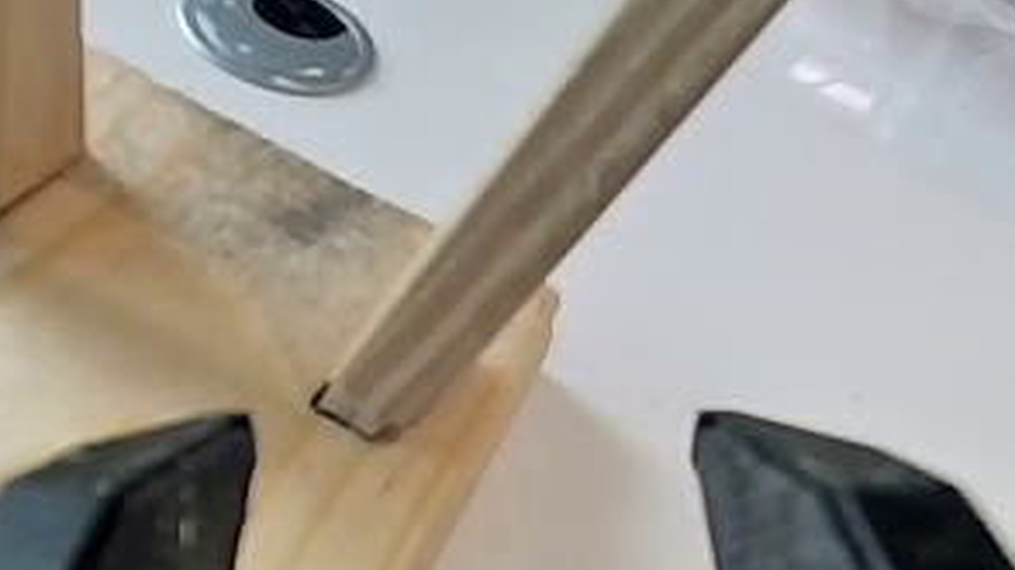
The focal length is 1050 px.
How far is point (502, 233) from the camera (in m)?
0.163
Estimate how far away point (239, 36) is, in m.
0.310
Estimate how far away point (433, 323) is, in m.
0.176
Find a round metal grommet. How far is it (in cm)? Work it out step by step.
Pixel: (271, 32)
Opposite edges: (179, 11), (373, 59)
Size in the image = √((373 − 179)² + (59 − 11)²) = 200 px
Real size ≈ 5.9 cm
Depth = focal length × real size / size in the image = 1050 × 5.9 / 200 = 31.0 cm
